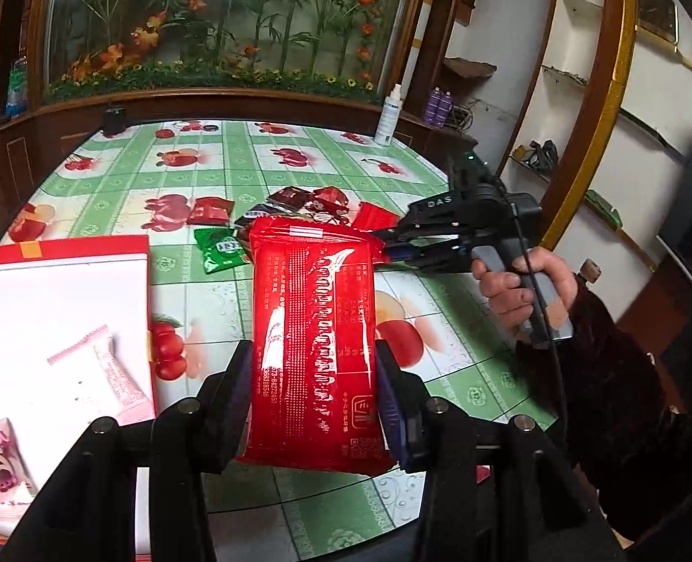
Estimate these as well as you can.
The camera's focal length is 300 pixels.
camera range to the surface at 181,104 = 98.5 centimetres
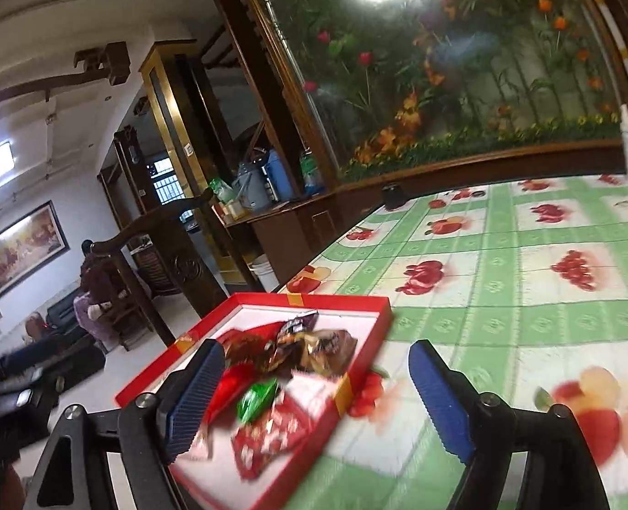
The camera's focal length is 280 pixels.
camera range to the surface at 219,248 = 234.1 centimetres
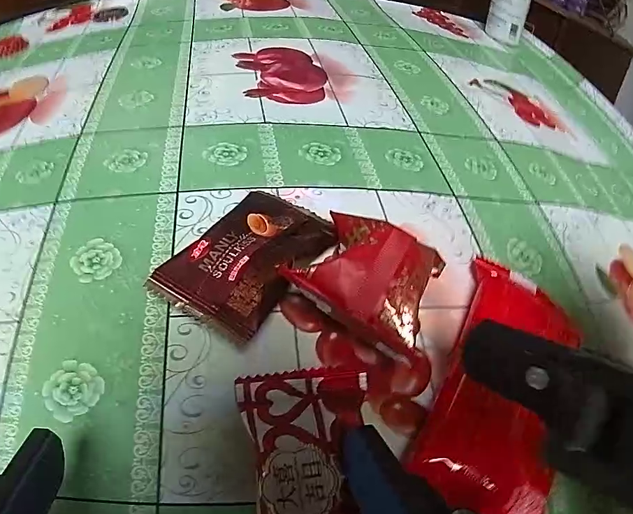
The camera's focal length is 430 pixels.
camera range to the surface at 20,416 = 11.3 centimetres
